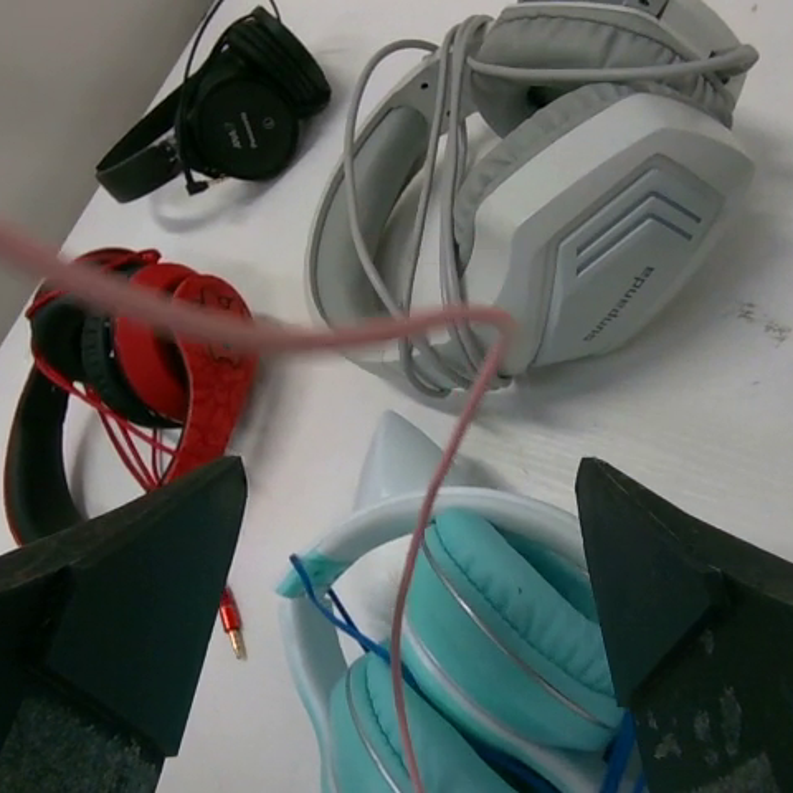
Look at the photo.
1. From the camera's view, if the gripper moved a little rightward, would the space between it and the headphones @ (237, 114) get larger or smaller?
Larger
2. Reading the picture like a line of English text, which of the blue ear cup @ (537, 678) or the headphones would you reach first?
The headphones
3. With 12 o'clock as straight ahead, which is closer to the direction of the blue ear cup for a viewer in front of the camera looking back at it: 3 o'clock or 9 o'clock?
9 o'clock
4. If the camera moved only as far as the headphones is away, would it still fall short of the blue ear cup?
No
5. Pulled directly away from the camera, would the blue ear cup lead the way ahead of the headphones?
No
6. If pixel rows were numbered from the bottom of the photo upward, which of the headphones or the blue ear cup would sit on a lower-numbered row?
The blue ear cup
